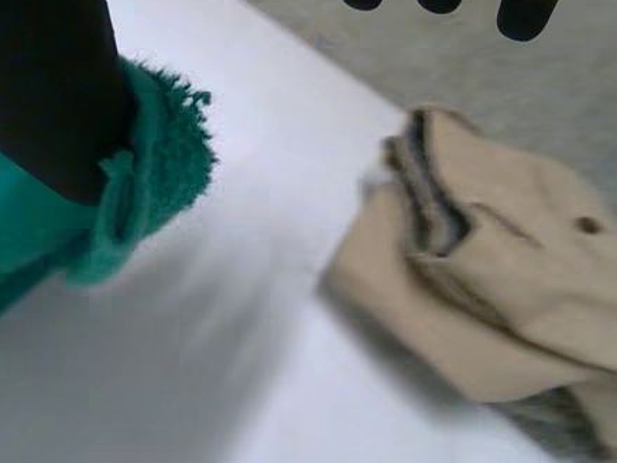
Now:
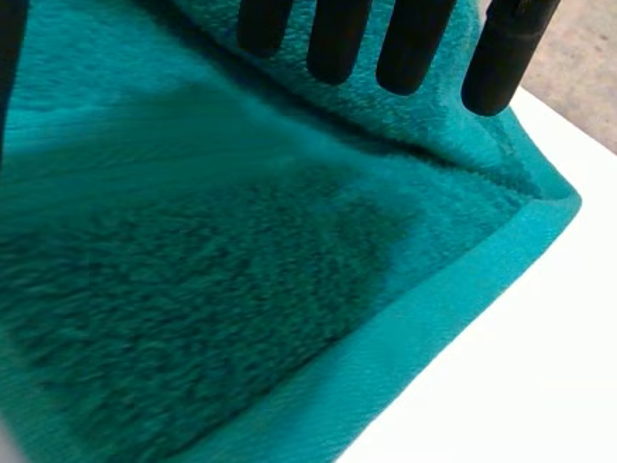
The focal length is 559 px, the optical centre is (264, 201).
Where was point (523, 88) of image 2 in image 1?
[281, 24]
